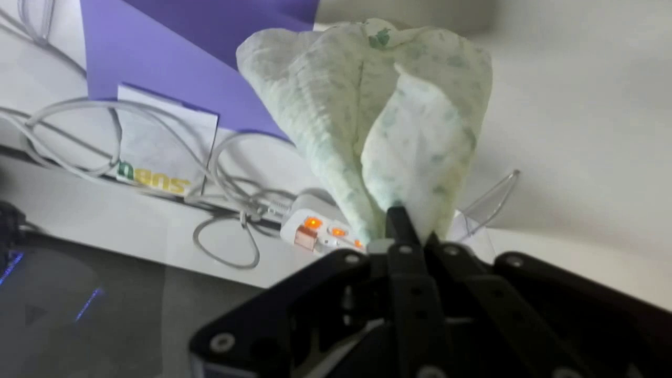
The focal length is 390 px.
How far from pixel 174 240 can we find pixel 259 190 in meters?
0.196

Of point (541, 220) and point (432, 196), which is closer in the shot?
point (432, 196)

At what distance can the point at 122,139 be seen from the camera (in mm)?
529

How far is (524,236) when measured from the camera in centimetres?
64.2

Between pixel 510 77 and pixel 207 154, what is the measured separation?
1.353ft

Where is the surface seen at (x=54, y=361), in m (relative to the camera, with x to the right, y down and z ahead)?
(-0.399, 0.241, 0.544)

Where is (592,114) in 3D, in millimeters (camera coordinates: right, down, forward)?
(334, -100, 505)

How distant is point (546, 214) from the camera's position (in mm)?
613

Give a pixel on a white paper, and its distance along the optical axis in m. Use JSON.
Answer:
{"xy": [147, 147], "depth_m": 0.533}

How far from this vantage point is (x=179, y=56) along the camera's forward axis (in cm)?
46.6

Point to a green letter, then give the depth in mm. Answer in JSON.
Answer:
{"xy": [126, 169], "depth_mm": 556}

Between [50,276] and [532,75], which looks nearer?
[532,75]

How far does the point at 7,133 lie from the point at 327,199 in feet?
1.502

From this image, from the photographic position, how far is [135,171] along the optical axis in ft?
1.830

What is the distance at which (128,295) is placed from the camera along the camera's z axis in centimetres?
65.6

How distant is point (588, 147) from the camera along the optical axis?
536mm

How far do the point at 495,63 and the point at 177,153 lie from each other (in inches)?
17.11

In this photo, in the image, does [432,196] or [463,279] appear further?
[432,196]

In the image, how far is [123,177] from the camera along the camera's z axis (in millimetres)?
565
